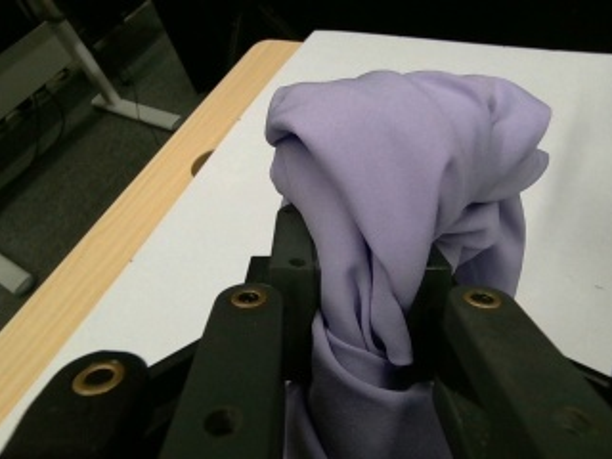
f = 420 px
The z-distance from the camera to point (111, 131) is 165.4 cm.
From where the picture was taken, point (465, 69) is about 46.6 cm away.
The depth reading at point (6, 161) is 167.4 cm.
